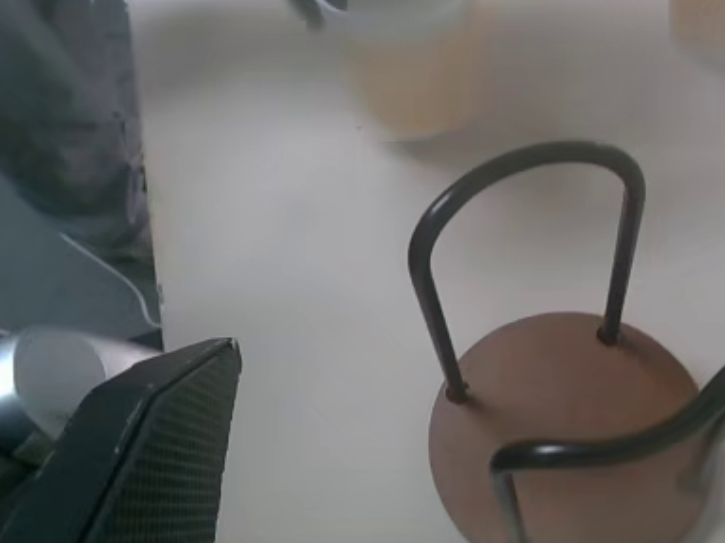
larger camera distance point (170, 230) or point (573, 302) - point (170, 230)
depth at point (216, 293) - 343mm
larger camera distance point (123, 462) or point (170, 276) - point (170, 276)
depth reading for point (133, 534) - 68mm
